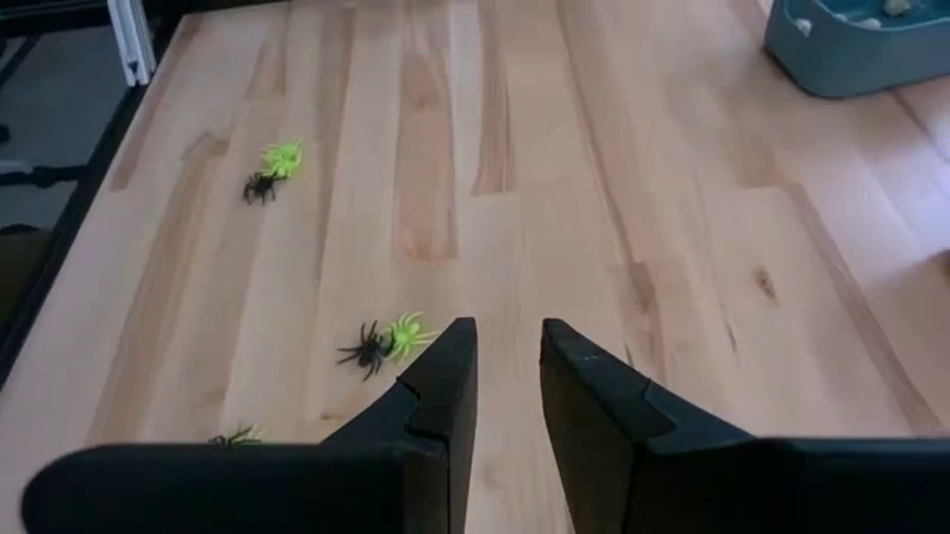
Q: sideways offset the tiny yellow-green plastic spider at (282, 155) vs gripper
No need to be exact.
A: 15 cm to the left
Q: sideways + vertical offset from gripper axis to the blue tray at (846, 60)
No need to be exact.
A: 23 cm to the right, then 7 cm up
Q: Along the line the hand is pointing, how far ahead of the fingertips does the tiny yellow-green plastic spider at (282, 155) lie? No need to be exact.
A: Approximately 27 cm
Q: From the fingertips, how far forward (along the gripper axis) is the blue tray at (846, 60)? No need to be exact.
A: Approximately 23 cm
